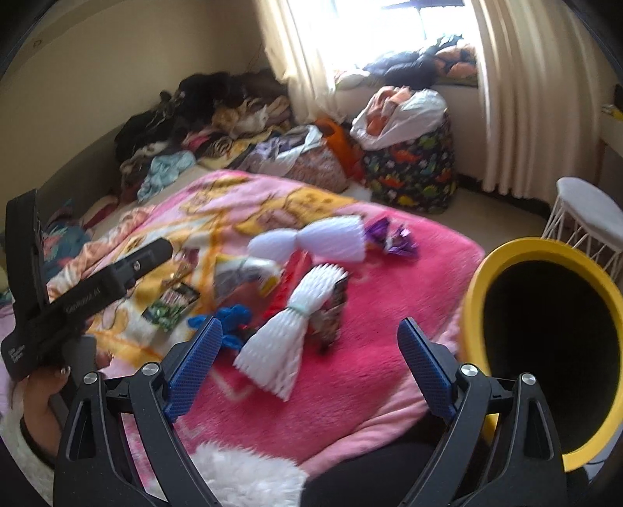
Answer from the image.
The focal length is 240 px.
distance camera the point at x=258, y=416 about 0.167 meters
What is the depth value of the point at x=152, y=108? about 1.536 meters
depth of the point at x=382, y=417 about 0.159 meters
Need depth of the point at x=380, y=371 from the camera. about 0.184 meters
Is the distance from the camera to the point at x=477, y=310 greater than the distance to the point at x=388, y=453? yep
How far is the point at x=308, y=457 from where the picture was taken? about 0.148 meters
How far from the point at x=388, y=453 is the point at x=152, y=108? about 2.571 meters
